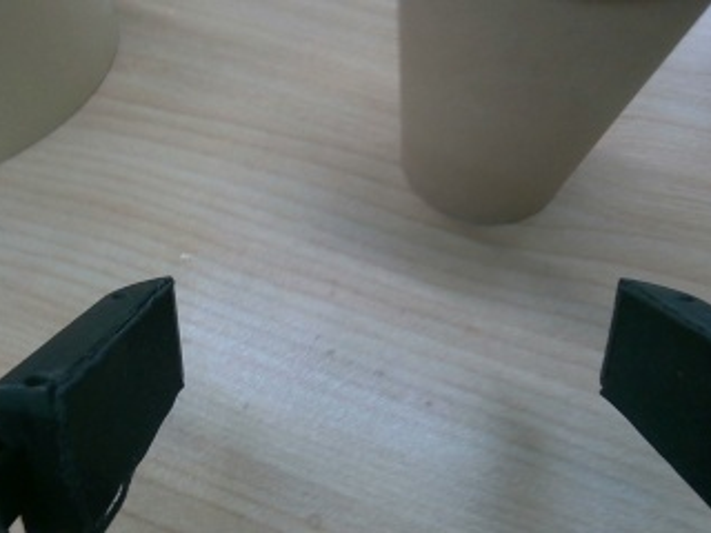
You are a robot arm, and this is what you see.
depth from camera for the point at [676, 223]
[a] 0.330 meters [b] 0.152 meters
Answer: [b] 0.152 meters
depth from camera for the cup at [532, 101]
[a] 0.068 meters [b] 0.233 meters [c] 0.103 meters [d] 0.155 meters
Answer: [c] 0.103 meters
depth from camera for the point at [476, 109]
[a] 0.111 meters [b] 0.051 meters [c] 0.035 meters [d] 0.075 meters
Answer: [a] 0.111 meters
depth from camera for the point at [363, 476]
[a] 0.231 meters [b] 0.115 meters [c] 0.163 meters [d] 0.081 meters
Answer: [b] 0.115 meters
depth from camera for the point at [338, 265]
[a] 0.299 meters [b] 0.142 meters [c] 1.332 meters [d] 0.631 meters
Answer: [b] 0.142 meters
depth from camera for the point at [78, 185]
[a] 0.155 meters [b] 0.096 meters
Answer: [a] 0.155 meters
